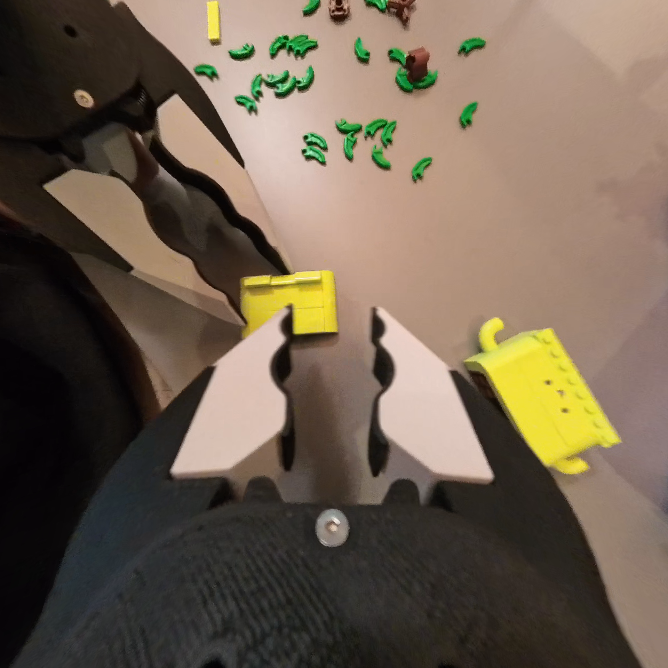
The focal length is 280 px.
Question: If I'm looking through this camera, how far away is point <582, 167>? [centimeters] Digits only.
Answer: 18.5

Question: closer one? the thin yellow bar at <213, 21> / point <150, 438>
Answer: point <150, 438>

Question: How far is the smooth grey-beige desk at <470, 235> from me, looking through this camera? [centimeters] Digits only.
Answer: 18.6

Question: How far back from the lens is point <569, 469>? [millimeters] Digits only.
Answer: 154

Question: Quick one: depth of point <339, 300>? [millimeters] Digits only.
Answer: 188

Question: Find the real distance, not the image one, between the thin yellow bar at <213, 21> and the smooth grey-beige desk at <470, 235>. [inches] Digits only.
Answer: 9.8

